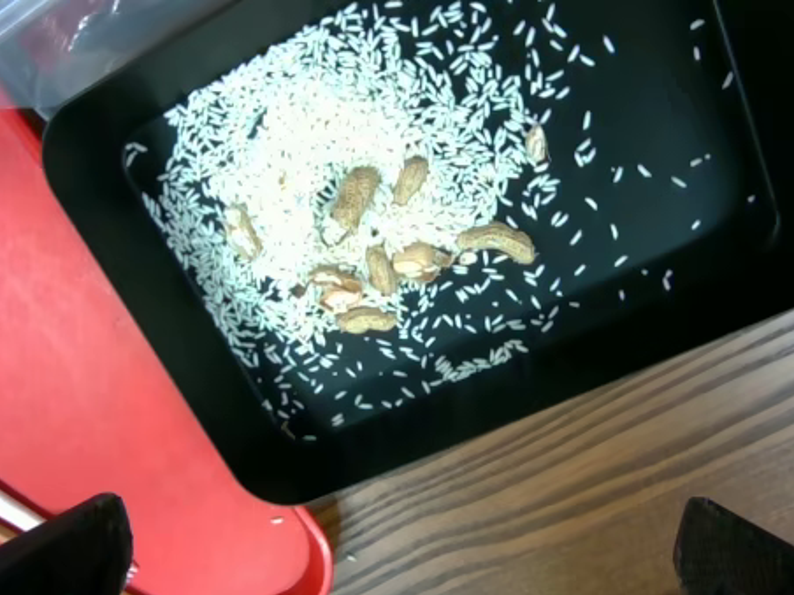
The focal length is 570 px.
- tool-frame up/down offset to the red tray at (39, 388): 3.2 inches down
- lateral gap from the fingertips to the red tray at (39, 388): 7.2 inches left
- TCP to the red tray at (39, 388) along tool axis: 6.7 inches
